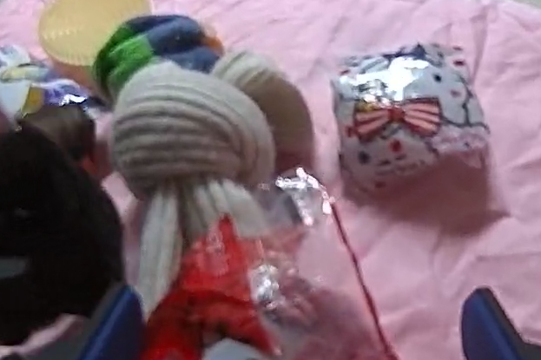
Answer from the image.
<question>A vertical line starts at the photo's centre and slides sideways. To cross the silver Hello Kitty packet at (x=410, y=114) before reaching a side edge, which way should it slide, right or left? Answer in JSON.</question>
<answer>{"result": "right"}</answer>
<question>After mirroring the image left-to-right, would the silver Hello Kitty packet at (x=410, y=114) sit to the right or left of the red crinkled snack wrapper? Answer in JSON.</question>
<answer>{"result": "left"}</answer>
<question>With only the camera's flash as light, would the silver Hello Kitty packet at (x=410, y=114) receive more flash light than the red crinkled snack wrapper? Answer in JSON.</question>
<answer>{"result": "no"}</answer>
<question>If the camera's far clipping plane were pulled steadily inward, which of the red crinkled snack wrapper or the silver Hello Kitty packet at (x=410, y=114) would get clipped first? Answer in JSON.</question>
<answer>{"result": "the silver Hello Kitty packet"}</answer>
